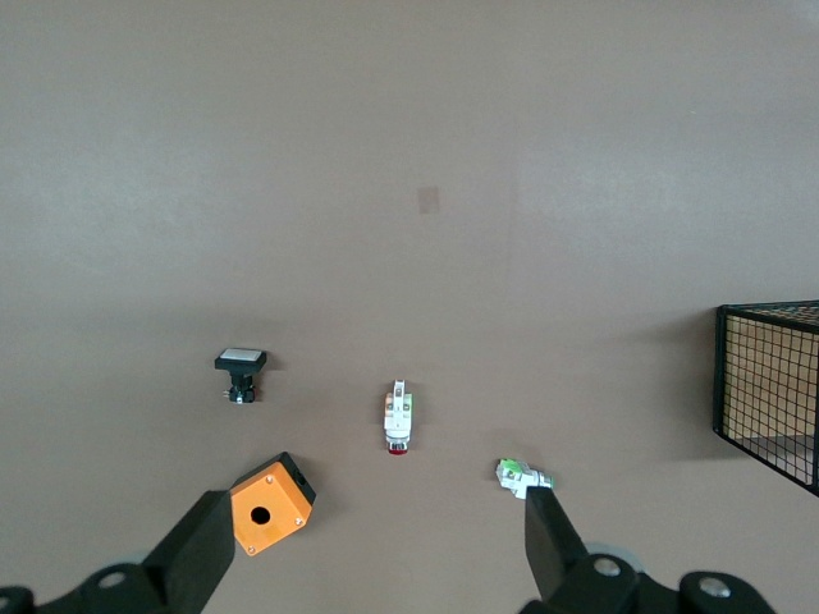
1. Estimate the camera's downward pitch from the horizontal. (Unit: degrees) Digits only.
82
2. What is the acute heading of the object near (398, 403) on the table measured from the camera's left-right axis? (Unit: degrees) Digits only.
90
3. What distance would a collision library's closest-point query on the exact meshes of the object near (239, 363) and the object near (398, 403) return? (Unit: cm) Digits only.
14.4
